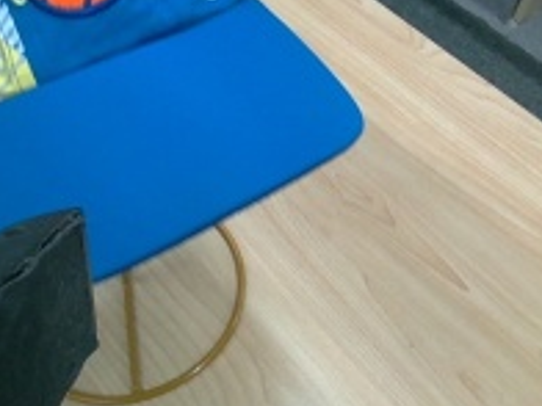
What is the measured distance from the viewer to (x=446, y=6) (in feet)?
5.121

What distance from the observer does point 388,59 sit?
1.826ft

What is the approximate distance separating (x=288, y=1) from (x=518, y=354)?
15.37 inches

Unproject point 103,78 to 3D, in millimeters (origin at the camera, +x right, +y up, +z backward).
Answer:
(-51, 38, -188)

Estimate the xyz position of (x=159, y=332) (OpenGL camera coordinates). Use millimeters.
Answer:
(-71, -83, -391)

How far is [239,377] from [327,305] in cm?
7.7

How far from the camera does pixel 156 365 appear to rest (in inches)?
14.89

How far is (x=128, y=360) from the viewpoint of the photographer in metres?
0.380

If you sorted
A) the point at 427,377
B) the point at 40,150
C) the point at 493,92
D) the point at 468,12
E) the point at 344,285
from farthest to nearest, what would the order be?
1. the point at 468,12
2. the point at 493,92
3. the point at 344,285
4. the point at 427,377
5. the point at 40,150

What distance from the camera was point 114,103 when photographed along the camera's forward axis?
0.606 ft

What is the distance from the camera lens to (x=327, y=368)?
1.261 ft

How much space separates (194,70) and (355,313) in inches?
10.23

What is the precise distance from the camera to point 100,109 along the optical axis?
0.184m

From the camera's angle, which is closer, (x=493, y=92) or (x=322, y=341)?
(x=322, y=341)

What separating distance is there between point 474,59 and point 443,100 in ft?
3.351

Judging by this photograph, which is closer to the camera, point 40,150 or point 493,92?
point 40,150

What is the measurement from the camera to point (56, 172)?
7.01 inches

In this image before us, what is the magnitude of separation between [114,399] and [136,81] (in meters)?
0.240

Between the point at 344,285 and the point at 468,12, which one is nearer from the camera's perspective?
the point at 344,285

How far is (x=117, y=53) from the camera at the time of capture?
0.191 metres

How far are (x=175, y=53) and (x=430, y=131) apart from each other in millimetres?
358

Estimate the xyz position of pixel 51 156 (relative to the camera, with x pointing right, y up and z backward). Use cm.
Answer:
(-6.4, 1.4, -18.0)

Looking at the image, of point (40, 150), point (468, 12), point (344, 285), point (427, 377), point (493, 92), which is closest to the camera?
point (40, 150)
